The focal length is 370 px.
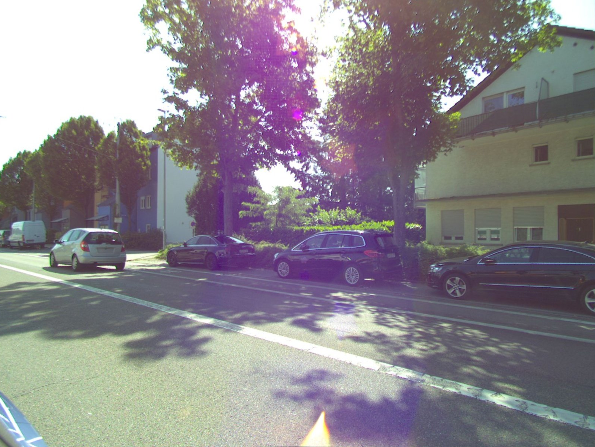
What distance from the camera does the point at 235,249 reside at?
1504cm

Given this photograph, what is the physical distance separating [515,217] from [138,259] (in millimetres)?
16381

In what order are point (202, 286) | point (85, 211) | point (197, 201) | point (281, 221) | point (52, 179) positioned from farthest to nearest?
point (85, 211) → point (52, 179) → point (197, 201) → point (281, 221) → point (202, 286)

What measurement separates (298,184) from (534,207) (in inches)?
896

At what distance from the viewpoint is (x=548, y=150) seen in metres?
18.6

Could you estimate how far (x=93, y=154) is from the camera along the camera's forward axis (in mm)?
38076

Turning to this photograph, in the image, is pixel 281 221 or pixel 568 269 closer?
pixel 568 269

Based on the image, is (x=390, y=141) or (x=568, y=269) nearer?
(x=568, y=269)

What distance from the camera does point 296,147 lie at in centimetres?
1909

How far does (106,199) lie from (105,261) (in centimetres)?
3312

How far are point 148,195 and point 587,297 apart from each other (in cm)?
3515

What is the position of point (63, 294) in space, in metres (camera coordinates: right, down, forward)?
(-5.36, 1.58, 8.51)

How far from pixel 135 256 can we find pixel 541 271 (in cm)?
1195

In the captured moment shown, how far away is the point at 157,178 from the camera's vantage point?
3473 centimetres

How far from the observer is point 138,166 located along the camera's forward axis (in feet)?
103

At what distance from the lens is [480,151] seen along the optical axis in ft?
60.8

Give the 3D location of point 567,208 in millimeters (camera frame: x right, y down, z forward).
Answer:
(11463, -626, 15716)

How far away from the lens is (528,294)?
25.7 ft

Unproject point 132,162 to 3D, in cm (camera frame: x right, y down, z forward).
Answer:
(-1391, -498, 3126)

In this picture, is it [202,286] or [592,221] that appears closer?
[202,286]

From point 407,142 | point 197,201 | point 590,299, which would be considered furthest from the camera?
point 197,201

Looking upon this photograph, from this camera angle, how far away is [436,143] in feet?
39.8

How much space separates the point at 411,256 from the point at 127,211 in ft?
93.1
